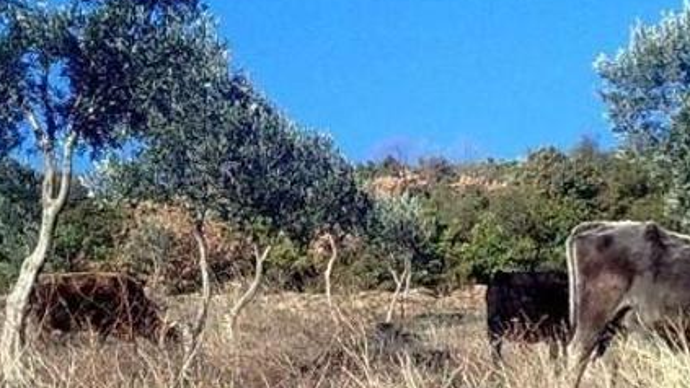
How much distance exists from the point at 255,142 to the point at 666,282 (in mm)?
14810

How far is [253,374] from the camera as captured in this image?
33.5 ft

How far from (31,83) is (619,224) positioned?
25.9ft

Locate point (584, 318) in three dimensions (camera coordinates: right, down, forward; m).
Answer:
(2.36, 1.22, 12.73)

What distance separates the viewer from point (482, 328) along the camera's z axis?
21.7 meters

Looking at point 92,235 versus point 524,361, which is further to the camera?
point 92,235

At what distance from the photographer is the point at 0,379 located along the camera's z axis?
10.5 meters

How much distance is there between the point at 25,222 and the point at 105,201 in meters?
1.81

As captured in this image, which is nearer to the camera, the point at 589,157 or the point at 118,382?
the point at 118,382

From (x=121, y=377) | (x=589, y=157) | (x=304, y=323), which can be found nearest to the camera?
(x=121, y=377)

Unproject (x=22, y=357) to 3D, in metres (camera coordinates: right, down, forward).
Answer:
(-2.73, 1.39, 10.85)

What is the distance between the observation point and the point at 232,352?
1079cm

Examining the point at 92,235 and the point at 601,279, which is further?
the point at 92,235

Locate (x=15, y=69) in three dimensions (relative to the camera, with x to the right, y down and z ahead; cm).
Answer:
(-423, -160, 1631)

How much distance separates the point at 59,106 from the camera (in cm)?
1682

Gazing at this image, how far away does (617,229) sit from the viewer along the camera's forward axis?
13.1 meters

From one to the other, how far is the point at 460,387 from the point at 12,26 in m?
9.25

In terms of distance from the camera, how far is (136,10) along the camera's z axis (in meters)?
16.6

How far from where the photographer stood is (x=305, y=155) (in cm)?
2788

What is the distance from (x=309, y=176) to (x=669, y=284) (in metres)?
15.9

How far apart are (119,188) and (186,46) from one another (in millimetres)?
10633

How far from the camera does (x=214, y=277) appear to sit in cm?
2982

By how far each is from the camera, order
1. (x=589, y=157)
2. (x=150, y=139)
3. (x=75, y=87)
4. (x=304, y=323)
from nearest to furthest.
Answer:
(x=304, y=323)
(x=75, y=87)
(x=150, y=139)
(x=589, y=157)
